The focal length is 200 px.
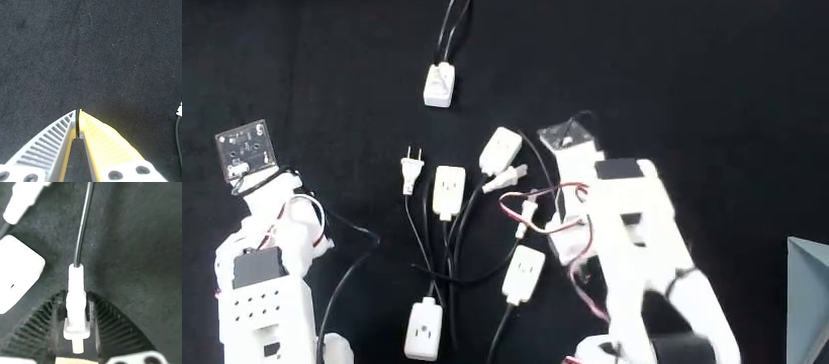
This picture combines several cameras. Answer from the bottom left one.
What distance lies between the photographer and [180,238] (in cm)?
11.9

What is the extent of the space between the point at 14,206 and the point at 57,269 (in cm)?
4.8

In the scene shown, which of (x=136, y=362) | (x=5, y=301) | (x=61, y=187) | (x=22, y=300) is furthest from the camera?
(x=22, y=300)

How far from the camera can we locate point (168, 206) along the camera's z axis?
109mm

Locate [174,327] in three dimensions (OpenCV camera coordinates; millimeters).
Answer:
(66, 43, 160)

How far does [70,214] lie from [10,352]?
0.249 feet

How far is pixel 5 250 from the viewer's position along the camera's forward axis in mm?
113

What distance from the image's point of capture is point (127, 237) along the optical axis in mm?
120

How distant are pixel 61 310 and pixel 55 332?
0.02 meters

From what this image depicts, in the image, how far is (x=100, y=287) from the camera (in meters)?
0.14

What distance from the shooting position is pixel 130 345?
0.09 meters

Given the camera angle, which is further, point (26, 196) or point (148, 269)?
point (148, 269)

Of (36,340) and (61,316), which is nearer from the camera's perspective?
(36,340)

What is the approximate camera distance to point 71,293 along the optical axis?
0.12 meters

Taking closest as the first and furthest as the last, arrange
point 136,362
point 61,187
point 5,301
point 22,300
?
point 136,362, point 61,187, point 5,301, point 22,300

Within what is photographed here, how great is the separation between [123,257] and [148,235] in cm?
2.0

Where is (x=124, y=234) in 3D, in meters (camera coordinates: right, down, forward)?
(0.020, -0.023, 0.119)

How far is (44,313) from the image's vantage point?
105 millimetres

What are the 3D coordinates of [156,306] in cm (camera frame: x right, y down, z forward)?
(4.8, 2.4, 14.9)

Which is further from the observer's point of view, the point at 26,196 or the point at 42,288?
the point at 42,288

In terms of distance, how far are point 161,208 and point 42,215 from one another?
6.7cm

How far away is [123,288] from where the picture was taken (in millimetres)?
141

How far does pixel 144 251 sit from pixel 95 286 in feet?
0.14
